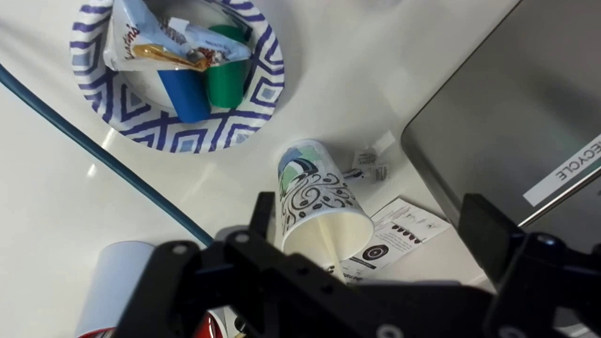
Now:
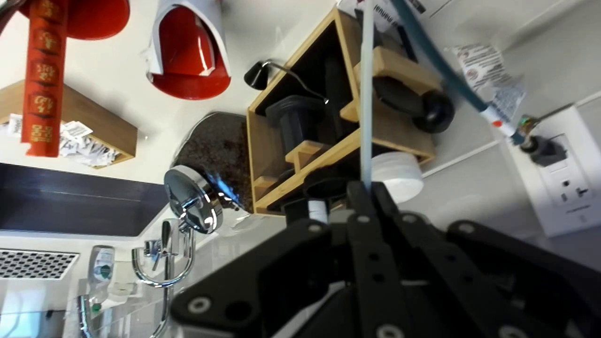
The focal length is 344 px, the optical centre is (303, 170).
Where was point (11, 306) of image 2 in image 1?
out of view
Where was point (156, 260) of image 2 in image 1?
out of view
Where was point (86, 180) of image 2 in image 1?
out of view
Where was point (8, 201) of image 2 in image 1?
out of view
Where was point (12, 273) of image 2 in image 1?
out of view
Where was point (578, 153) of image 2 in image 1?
out of view
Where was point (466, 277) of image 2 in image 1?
on the gripper
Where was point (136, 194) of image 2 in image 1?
out of view
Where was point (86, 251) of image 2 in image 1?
out of view
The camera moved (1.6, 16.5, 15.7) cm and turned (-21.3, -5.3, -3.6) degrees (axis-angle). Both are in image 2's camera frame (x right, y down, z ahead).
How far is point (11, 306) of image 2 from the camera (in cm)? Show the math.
Same point in image 1: out of view, so can't triangulate
Estimated depth ≈ 229.8 cm
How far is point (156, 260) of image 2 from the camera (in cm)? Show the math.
Same point in image 1: out of view, so can't triangulate
Estimated depth ≈ 120.1 cm
